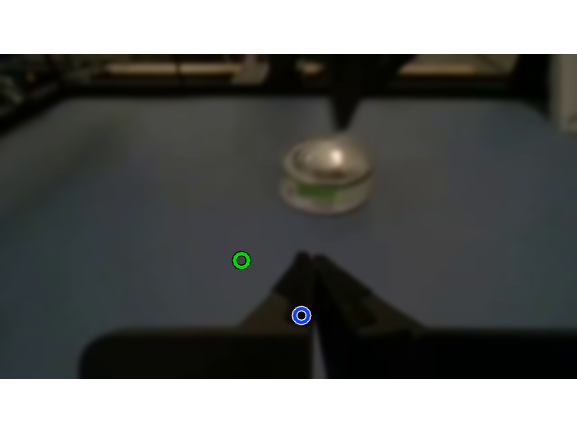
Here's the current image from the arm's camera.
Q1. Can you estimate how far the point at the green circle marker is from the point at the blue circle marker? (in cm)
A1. 15.9 cm

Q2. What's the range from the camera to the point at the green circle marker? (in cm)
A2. 21.7 cm

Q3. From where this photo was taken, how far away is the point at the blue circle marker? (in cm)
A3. 6.3 cm

